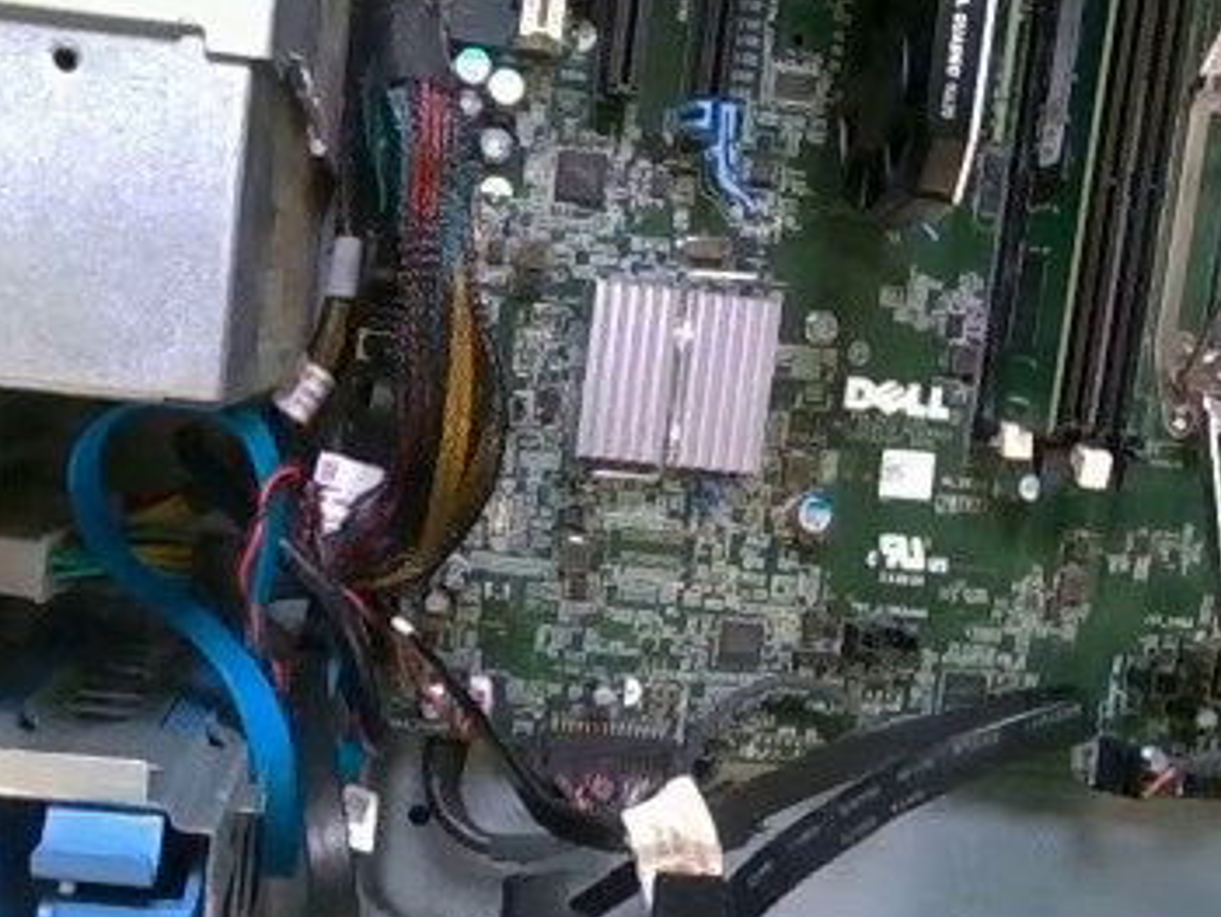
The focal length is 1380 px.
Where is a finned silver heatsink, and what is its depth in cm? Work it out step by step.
Location: (682, 360)
Endpoints: (586, 368), (769, 388)
Size in pixels = √((769 - 586)² + (388 - 368)²) = 184 px
Actual size ≈ 4.3 cm
Distance from the camera = focal length · actual size / size in pixels = 1380 · 4.3 / 184 = 32.2 cm
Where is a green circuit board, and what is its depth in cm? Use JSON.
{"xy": [612, 597], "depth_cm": 33.0}
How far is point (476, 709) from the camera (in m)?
0.327
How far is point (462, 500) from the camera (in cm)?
25.5
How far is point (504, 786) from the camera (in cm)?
33.8
